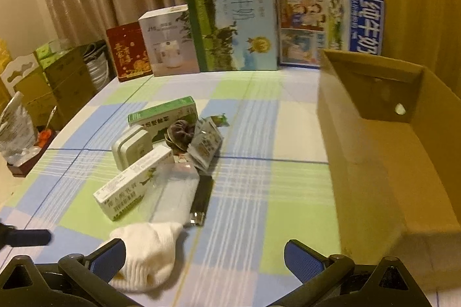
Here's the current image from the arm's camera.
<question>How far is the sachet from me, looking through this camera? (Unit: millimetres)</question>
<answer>351</answer>
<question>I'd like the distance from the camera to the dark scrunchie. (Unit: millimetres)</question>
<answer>372</answer>
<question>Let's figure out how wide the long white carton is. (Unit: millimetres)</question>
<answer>43</answer>
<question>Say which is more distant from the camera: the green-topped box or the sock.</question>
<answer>green-topped box</answer>
